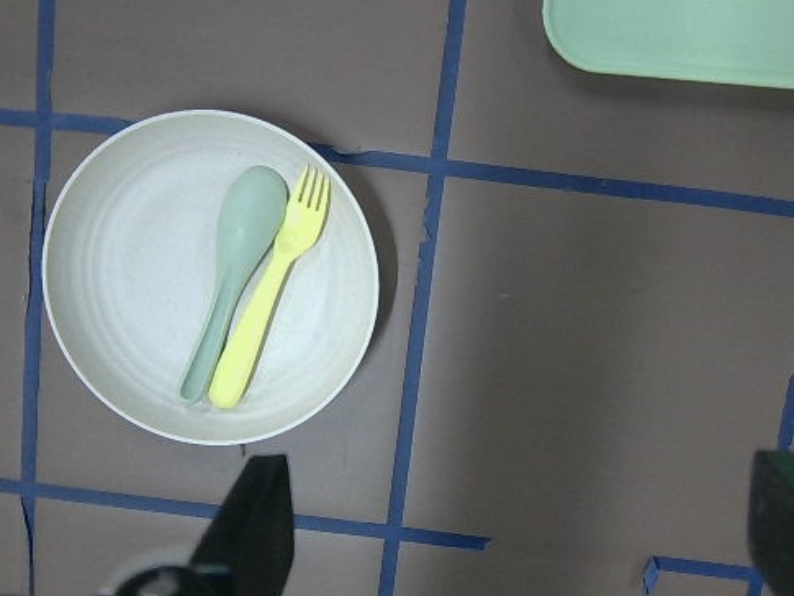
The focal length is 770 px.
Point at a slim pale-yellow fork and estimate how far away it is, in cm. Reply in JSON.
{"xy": [310, 200], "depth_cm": 45.6}
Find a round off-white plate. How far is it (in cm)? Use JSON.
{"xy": [128, 248], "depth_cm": 46.7}
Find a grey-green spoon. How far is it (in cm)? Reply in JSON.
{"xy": [256, 200], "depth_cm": 45.3}
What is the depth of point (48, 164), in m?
0.466
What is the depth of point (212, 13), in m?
0.449
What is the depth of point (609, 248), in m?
0.466
